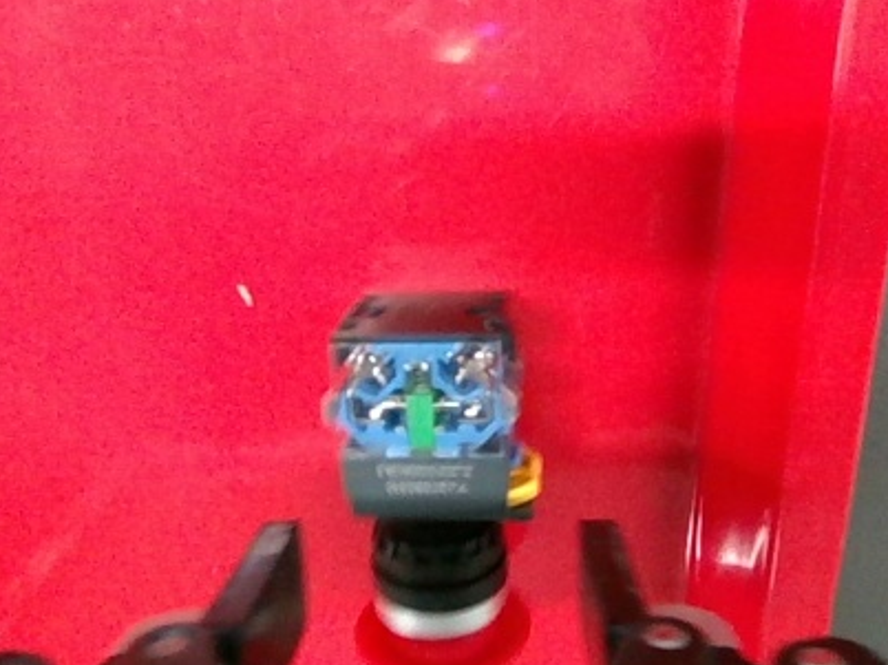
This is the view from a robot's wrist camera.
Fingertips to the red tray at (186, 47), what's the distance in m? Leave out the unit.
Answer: 0.119
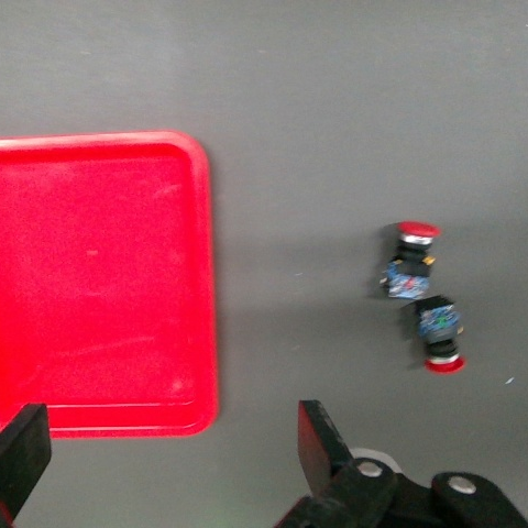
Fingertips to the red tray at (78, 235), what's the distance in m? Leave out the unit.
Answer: 0.323
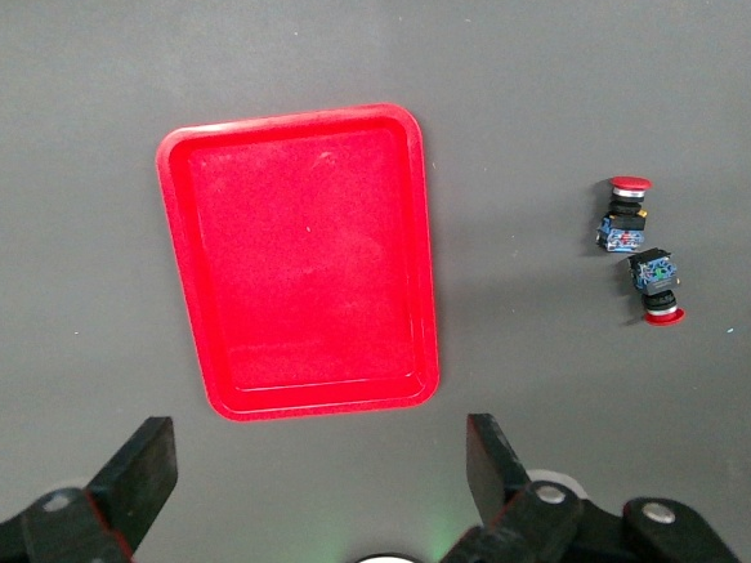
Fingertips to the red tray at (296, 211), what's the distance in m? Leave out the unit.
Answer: 0.387
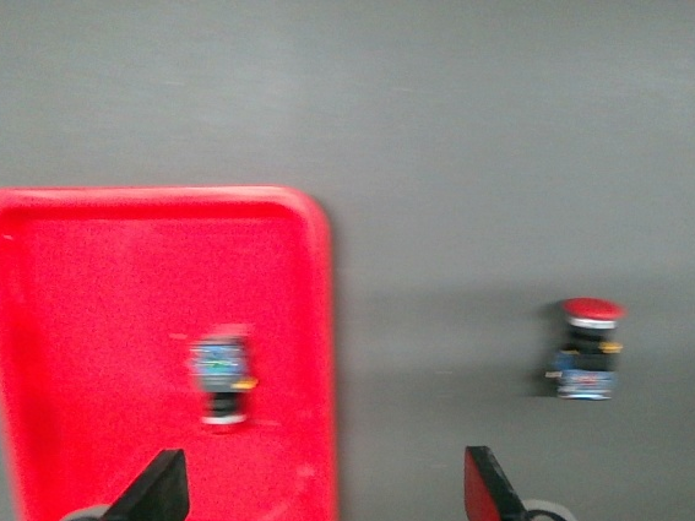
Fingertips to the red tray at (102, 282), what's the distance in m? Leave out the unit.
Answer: 0.300
